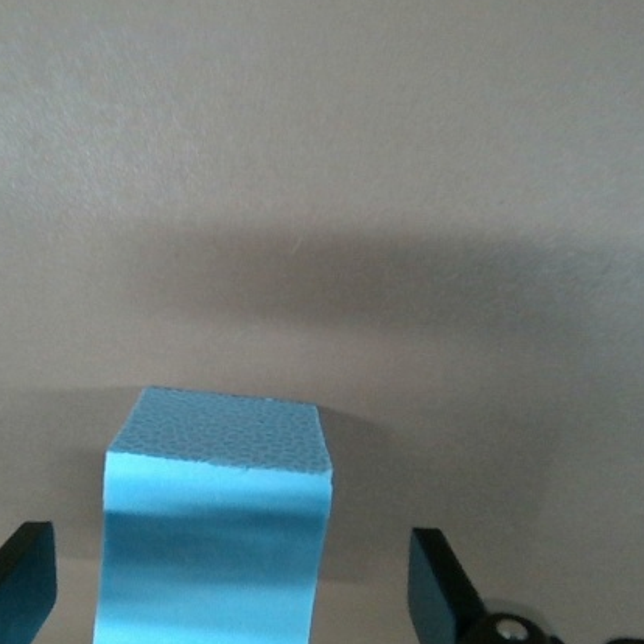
<question>End effector frame, image vertical: up or down toward the blue block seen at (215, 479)?</question>
<answer>up</answer>
